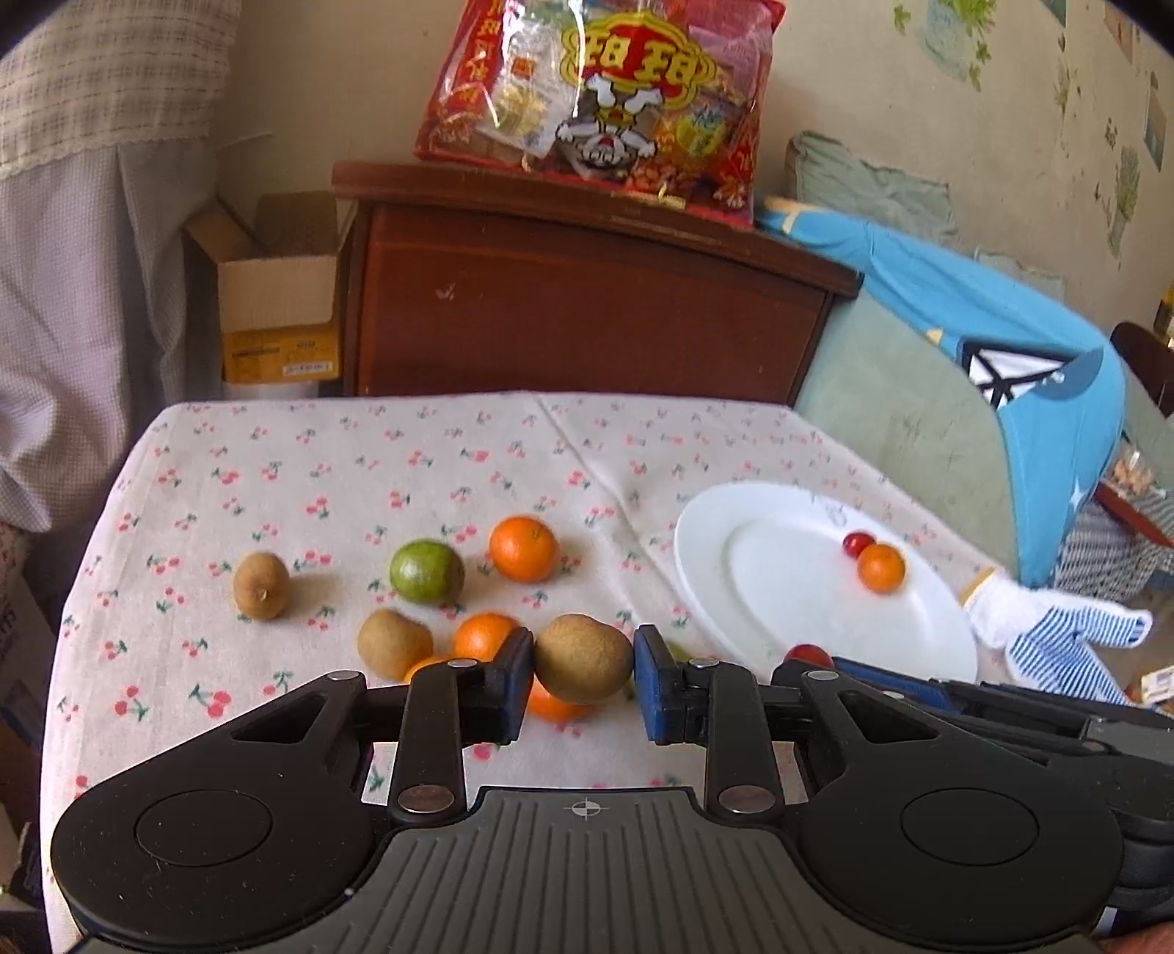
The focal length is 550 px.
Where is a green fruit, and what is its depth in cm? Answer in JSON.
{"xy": [425, 571], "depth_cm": 22.1}
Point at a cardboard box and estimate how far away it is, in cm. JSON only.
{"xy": [279, 273], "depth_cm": 42.6}
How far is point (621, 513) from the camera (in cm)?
31.8
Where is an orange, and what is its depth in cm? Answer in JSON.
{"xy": [523, 548], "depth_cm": 25.0}
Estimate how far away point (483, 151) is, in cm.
48.4
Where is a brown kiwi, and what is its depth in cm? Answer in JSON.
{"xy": [580, 654], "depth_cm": 13.7}
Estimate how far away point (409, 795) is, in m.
0.061
